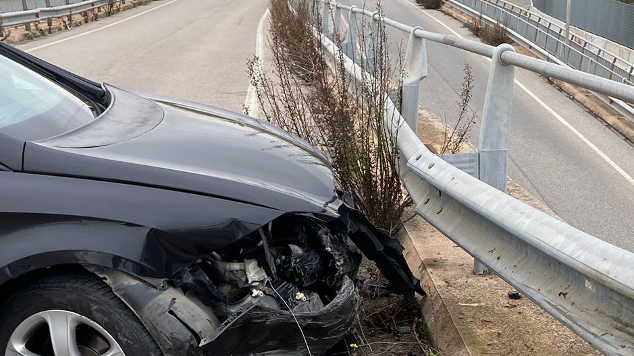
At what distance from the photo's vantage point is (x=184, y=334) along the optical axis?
3.18 meters

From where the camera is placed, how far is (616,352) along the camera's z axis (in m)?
2.73

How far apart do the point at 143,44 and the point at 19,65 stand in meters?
16.8

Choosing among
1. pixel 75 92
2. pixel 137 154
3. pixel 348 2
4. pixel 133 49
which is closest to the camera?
pixel 137 154

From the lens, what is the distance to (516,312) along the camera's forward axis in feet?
13.7

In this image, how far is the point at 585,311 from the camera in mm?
2918

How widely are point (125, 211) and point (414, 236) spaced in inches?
99.0

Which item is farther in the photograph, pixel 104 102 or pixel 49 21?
pixel 49 21

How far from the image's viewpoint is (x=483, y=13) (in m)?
37.2

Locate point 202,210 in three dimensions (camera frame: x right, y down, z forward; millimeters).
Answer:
(-420, 119, 3336)

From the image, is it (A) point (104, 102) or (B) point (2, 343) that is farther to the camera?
(A) point (104, 102)

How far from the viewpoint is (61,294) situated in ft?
10.6

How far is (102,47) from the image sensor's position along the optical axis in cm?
2015

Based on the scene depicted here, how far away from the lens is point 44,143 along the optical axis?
139 inches

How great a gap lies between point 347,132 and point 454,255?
1.03m

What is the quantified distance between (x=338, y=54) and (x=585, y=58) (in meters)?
15.6

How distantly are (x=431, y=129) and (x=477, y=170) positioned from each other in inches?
179

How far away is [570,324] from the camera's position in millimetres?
2981

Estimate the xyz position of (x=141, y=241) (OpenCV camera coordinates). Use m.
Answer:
(-0.61, 0.22, 3.19)

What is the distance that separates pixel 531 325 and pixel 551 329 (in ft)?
0.30

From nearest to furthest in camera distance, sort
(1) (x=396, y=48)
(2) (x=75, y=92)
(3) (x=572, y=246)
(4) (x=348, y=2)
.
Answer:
(3) (x=572, y=246) < (2) (x=75, y=92) < (1) (x=396, y=48) < (4) (x=348, y=2)

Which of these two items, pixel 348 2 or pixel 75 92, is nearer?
pixel 75 92

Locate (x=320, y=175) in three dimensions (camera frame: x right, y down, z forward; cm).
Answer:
(2, -1, 416)
